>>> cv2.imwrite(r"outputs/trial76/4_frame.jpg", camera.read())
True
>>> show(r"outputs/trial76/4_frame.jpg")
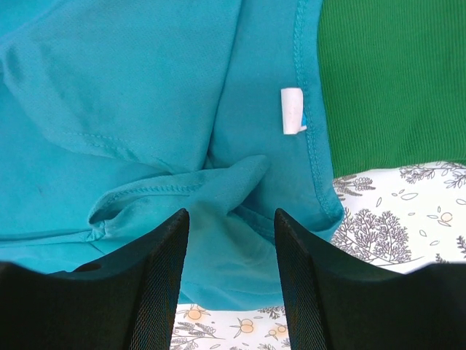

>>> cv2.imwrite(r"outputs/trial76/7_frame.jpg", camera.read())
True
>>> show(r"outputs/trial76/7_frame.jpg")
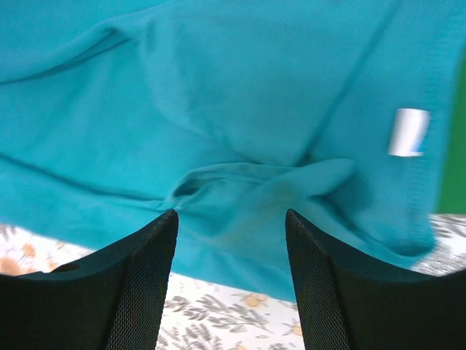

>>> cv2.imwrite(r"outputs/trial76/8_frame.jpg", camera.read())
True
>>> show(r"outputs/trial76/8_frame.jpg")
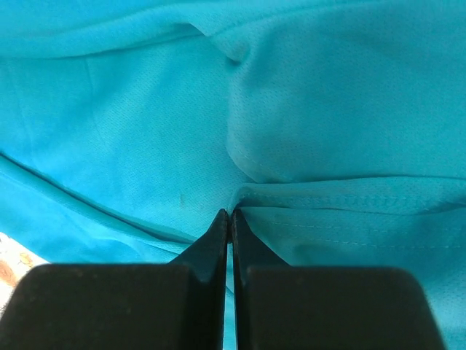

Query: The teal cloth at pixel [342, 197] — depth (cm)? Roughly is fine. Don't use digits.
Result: twelve centimetres
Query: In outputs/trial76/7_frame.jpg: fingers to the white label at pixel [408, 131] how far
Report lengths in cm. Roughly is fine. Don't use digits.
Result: eleven centimetres
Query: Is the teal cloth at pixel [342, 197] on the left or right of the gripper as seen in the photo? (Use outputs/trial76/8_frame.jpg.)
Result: right
